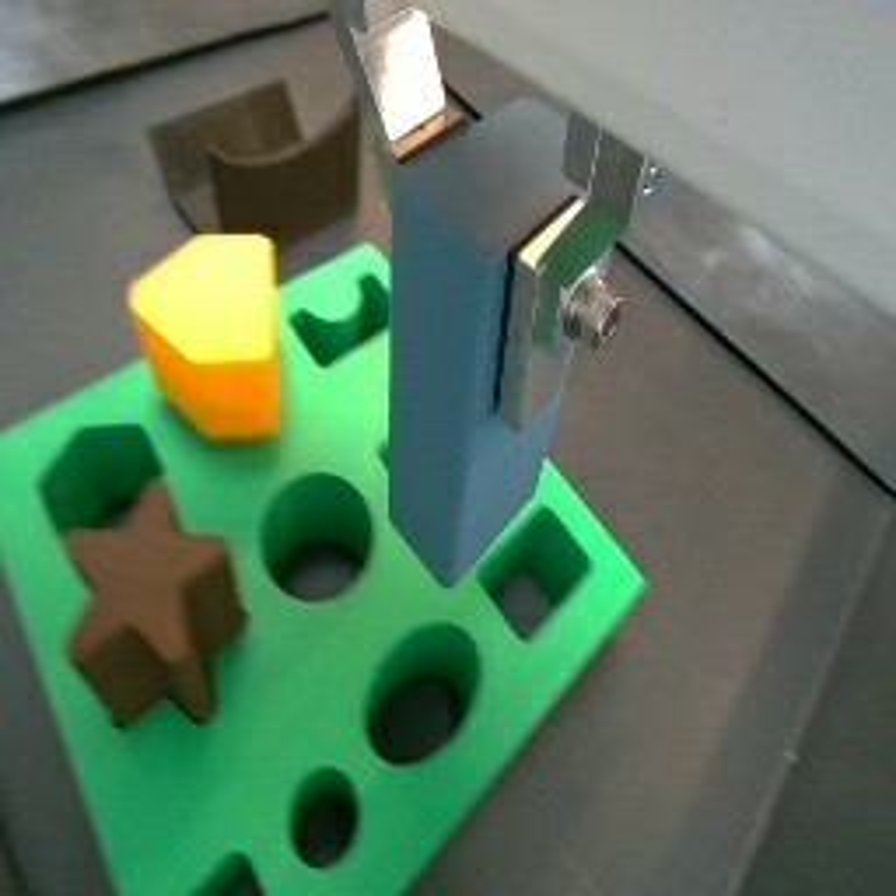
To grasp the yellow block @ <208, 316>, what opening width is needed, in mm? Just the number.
61
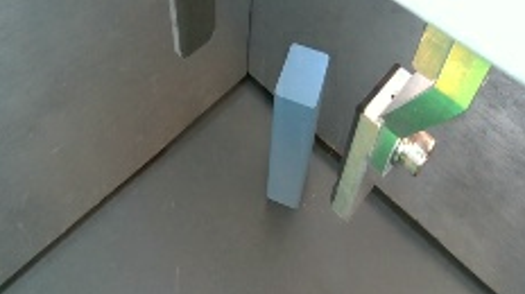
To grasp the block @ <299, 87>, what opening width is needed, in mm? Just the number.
31
